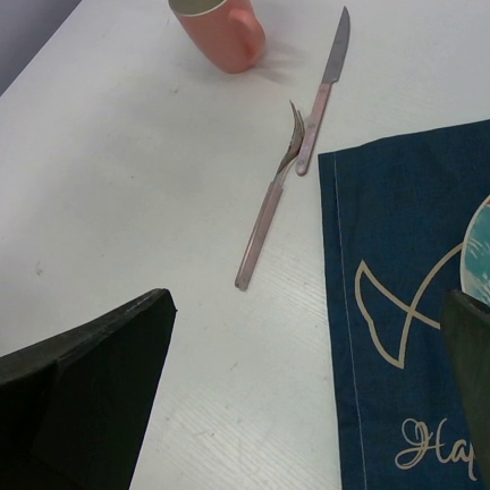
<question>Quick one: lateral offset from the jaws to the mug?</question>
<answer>Roughly 9.4 cm to the left for the mug.</answer>
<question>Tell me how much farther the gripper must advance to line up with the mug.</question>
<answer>39.0 cm ahead.</answer>
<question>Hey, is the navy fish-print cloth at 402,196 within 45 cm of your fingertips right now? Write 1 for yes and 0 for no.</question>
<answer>1</answer>
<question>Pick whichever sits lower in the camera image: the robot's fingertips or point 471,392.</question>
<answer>In the camera image, point 471,392 appears lower than the robot's fingertips.</answer>
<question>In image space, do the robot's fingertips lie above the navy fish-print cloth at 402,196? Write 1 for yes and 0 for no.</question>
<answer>0.</answer>
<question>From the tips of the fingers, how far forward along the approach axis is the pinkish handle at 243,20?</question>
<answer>Approx. 40.1 cm.</answer>
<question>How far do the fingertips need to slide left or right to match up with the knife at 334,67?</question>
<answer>It comes to 3.2 cm to the right.</answer>
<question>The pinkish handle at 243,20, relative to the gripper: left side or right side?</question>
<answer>It's left for the pinkish handle at 243,20.</answer>
